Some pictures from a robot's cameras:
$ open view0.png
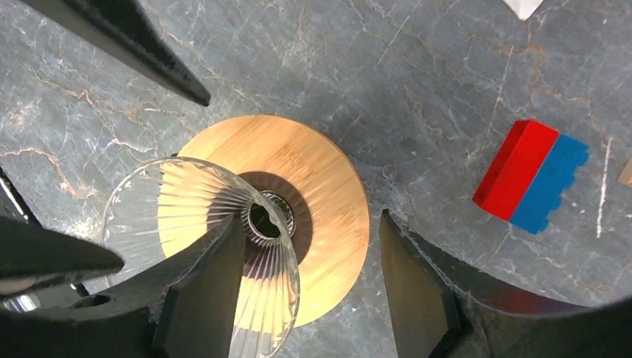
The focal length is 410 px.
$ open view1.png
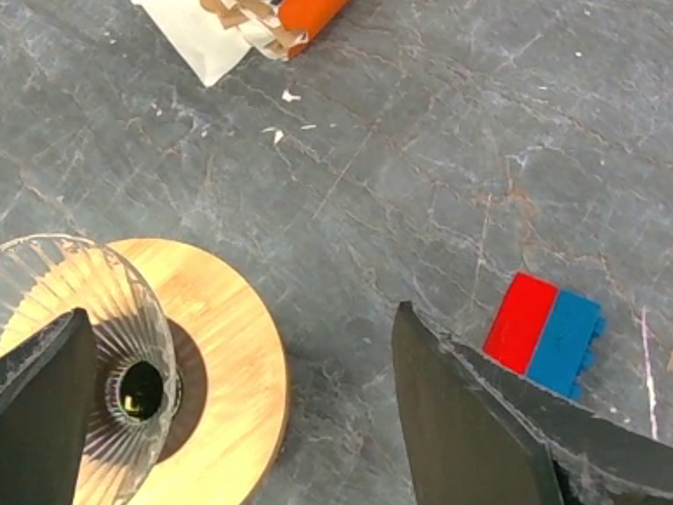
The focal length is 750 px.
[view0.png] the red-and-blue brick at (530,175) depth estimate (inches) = 10.0
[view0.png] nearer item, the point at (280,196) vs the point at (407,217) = point at (280,196)
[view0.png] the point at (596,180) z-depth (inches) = 10.8
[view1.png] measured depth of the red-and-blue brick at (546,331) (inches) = 13.3
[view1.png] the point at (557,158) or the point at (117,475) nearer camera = point at (117,475)
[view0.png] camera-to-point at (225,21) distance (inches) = 12.2
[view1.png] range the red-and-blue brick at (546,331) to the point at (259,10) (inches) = 8.4
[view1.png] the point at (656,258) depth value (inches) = 14.8
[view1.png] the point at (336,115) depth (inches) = 16.3
